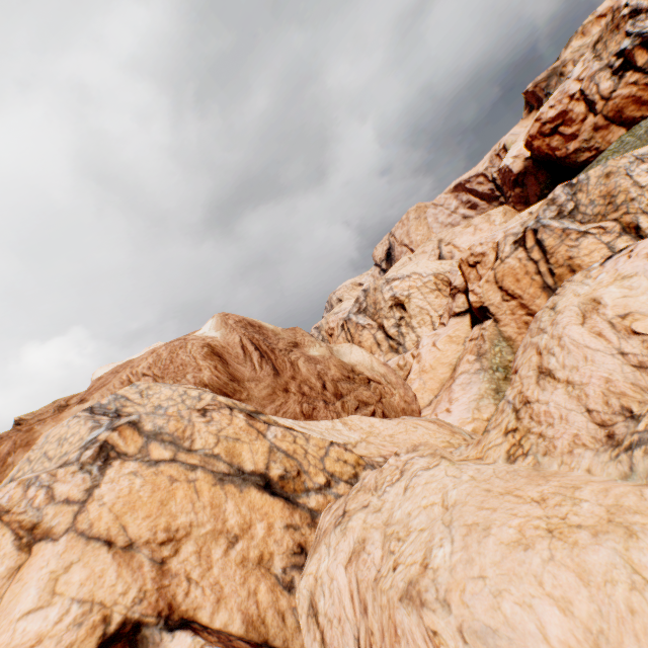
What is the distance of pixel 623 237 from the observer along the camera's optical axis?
52.9 feet

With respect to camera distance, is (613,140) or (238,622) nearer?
(238,622)

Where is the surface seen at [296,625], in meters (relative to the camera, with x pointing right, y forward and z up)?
(-0.49, 5.70, -5.30)

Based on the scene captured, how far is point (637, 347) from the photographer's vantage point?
472 cm

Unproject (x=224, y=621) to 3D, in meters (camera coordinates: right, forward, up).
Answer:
(-1.60, 5.20, -4.77)

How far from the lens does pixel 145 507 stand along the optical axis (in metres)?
6.12

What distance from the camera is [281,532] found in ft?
23.0

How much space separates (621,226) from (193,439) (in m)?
21.3

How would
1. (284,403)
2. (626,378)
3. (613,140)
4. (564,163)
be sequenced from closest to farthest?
(626,378) < (284,403) < (613,140) < (564,163)

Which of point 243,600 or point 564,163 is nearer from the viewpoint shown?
point 243,600

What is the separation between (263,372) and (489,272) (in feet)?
57.3

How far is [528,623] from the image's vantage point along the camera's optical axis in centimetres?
299

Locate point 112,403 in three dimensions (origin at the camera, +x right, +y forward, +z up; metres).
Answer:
(-6.07, 9.31, -2.28)

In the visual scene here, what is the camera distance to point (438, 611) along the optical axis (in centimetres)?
348

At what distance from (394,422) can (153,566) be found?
11723 millimetres

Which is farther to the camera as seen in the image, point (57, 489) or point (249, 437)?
point (249, 437)

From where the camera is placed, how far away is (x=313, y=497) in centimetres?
806

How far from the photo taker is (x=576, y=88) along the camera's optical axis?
156ft

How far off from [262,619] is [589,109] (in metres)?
66.9

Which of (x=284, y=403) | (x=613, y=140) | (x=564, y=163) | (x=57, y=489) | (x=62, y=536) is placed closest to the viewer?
(x=62, y=536)

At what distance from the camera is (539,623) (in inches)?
116

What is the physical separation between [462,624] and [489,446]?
10.8 feet

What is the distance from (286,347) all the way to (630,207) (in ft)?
61.7
